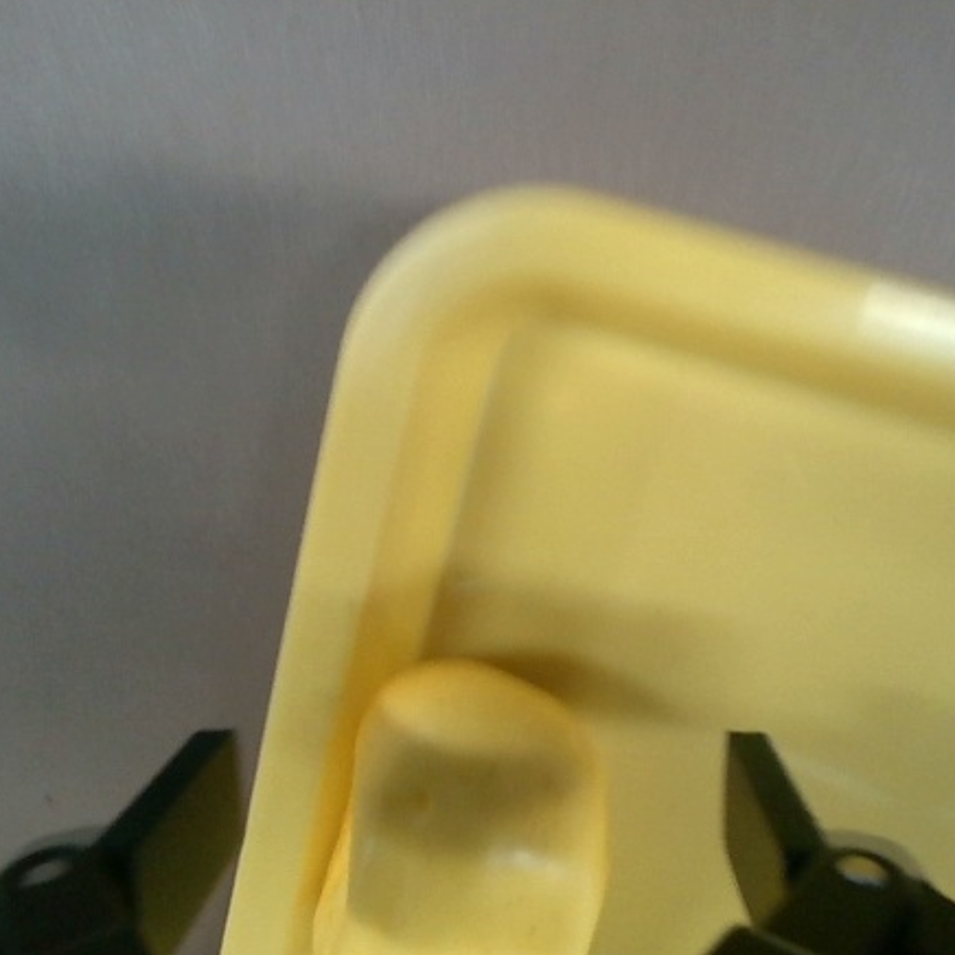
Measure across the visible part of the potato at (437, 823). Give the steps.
True size ≈ 6.0 cm
Opposite edges: (342, 823), (607, 823)
Apparent size = 607 - 342 = 265 px
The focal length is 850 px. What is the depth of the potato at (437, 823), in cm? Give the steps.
Distance = focal length × true size / apparent size = 850 × 6.0 / 265 = 19.2 cm
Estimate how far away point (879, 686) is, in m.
0.197
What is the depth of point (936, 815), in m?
0.203
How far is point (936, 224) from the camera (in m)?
0.170
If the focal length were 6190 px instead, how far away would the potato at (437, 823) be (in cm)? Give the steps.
Distance = focal length × true size / apparent size = 6190 × 6.0 / 265 = 140.2 cm
